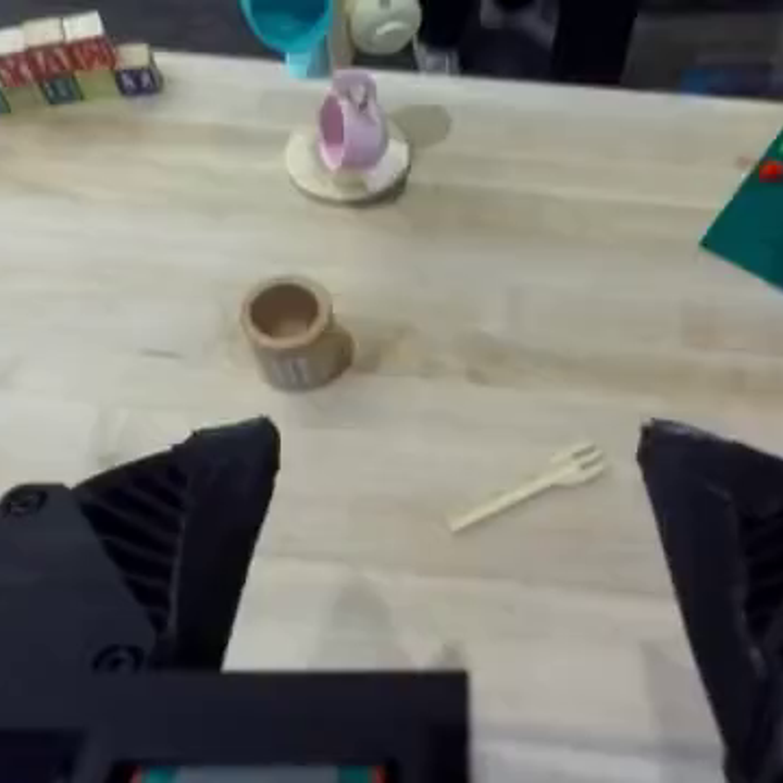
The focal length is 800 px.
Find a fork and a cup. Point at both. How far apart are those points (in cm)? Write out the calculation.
Fork: at (579, 464), depth ≈ 51.2 cm
Cup: at (351, 112), depth ≈ 55.3 cm
Difference in the image plane ≈ 28.5 cm
Depth difference = 55.3 − 51.2 = 4.1 cm
Total distance = √(difference in the image plane² + depth difference²) = √(28.5² + 4.1²) = 28.8 cm
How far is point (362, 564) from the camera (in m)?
0.482
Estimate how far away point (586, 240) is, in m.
0.612
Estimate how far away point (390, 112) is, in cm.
68.1
